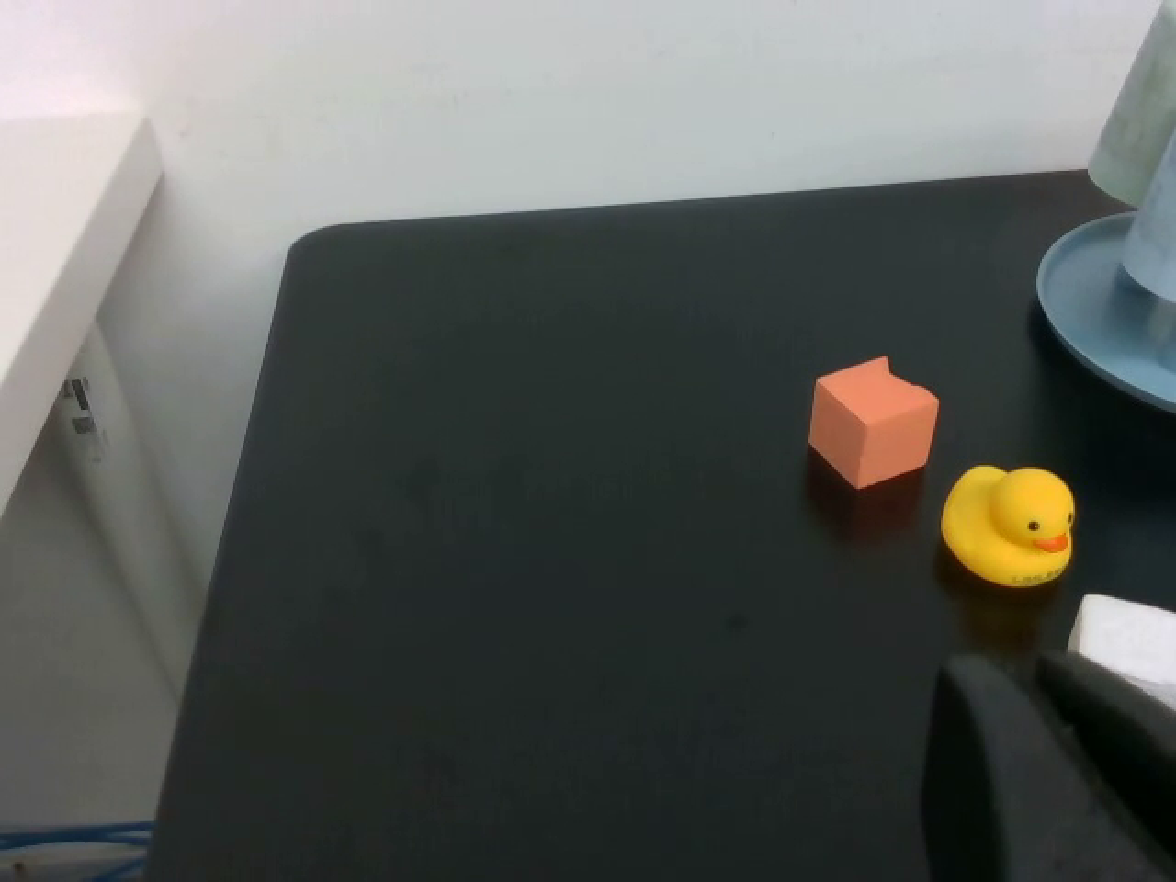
Query: which way must the yellow rubber duck travel sideways to end up centred in the photo?
Result: Left.
Query: Given a maximum jaw aperture of 10 cm, is the orange cube at (x=871, y=427) too wide to be grasped between the jaws?
Result: No.
Query: If the yellow rubber duck at (x=1006, y=519) had to go to where the orange cube at (x=871, y=427) is, what would the move be in the camera's left/right, up/down and forward/back directions?
Result: 4.5 cm left, 3.8 cm up, 3.3 cm forward.
